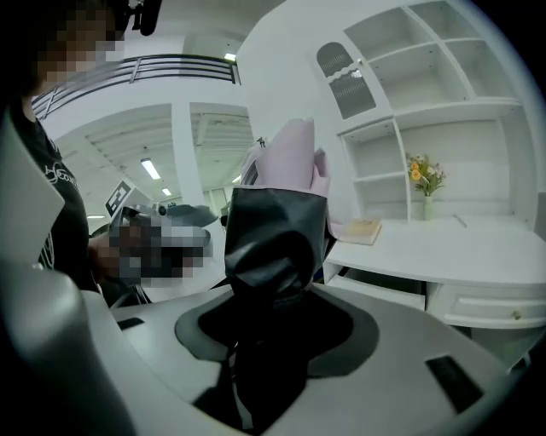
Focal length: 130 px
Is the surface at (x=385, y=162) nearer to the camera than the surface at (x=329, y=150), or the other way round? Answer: the surface at (x=385, y=162)
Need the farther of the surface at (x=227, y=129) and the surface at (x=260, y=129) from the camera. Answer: the surface at (x=227, y=129)
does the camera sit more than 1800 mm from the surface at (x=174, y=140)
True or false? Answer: false
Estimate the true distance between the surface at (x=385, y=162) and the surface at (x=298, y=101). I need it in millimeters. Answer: approx. 970 mm
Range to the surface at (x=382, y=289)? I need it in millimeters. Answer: approx. 355 mm
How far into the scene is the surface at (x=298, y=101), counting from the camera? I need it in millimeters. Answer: approx. 976 mm
